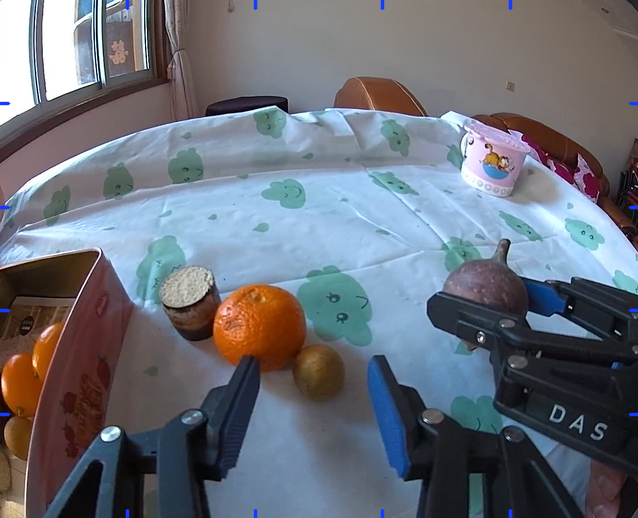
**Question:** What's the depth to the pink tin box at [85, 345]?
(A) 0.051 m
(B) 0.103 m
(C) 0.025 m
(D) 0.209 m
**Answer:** (B)

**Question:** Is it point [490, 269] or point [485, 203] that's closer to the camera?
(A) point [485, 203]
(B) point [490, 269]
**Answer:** (B)

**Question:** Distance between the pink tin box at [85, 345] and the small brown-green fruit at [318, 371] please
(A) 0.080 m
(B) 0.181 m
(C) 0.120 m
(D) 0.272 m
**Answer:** (C)

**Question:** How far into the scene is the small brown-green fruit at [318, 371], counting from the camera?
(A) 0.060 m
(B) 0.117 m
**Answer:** (B)

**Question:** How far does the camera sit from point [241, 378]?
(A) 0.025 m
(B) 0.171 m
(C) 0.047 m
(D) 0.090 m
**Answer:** (D)

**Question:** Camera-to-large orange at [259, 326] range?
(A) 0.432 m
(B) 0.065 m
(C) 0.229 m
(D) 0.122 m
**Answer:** (D)

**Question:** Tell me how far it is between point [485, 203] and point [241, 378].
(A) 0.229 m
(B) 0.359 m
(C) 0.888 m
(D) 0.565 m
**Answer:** (B)

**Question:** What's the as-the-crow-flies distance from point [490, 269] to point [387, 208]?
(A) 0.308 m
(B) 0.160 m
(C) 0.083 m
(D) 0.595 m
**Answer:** (B)

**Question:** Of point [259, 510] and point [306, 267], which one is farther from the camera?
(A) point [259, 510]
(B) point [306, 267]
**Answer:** (B)

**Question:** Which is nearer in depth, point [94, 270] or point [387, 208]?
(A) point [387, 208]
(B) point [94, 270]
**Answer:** (B)

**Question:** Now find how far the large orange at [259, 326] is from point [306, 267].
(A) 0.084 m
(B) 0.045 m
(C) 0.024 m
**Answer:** (A)

